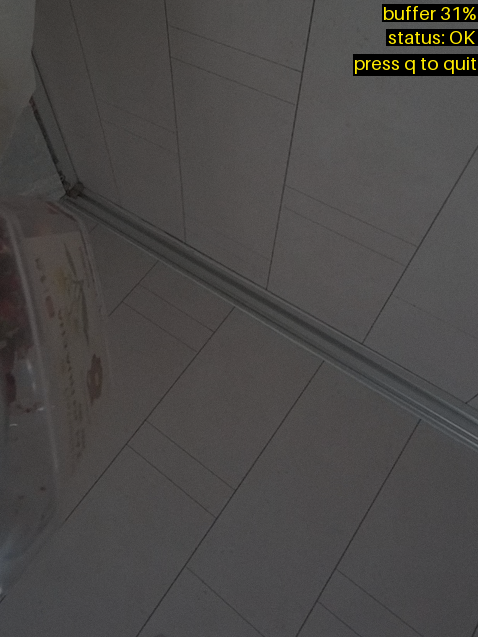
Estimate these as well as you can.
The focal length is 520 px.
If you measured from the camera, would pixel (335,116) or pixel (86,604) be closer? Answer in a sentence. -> Between pixel (335,116) and pixel (86,604), the one that comes first in depth is pixel (335,116).
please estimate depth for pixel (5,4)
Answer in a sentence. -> Pixel (5,4) appears at a camera distance of 16.4 centimeters.
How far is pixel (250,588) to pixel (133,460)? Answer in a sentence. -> In the real scene, pixel (250,588) and pixel (133,460) are separated by 18.0 centimeters, point to point.
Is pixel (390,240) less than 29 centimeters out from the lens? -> no
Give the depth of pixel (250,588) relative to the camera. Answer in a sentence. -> The distance from the camera to pixel (250,588) is 66.5 centimeters.
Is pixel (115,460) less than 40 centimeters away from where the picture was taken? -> no
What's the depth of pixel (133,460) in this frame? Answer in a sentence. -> Judging by eye, pixel (133,460) is 70.8 centimeters from the camera.
